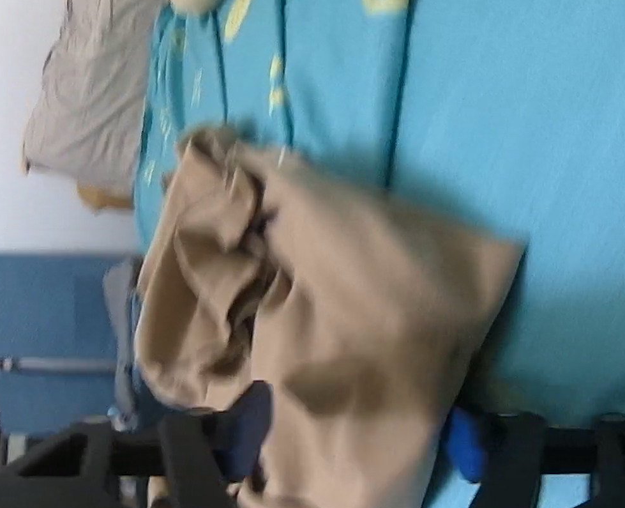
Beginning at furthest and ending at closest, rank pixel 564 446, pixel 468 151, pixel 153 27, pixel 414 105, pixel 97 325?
pixel 97 325
pixel 153 27
pixel 414 105
pixel 468 151
pixel 564 446

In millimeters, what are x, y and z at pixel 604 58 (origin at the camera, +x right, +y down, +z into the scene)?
(80, -57, 107)

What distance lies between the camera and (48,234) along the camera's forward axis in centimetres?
132.1

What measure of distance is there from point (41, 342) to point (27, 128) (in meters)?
0.72

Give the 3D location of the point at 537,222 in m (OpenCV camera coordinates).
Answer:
(0.066, -0.010, 0.129)

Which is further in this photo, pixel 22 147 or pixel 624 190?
pixel 22 147

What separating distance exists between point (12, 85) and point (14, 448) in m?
0.93

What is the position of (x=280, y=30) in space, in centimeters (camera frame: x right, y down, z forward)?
(-2.6, -16.5, 32.4)

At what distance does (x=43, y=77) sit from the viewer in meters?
1.01

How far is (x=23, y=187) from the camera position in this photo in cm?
121.9

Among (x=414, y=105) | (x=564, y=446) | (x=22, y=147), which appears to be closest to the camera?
(x=564, y=446)

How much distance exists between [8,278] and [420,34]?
1.52 metres

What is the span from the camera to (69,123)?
1.01 m

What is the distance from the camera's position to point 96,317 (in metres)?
1.43

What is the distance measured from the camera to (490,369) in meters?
0.14

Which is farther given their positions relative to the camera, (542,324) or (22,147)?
(22,147)

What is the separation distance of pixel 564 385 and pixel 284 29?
1.001 feet

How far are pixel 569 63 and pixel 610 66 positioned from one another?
14mm

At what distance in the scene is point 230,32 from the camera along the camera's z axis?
46.7cm

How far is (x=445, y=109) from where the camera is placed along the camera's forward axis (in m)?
0.17

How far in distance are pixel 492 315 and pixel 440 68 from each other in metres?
0.10

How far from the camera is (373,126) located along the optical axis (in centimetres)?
19.8

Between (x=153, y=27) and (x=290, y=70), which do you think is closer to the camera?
(x=290, y=70)
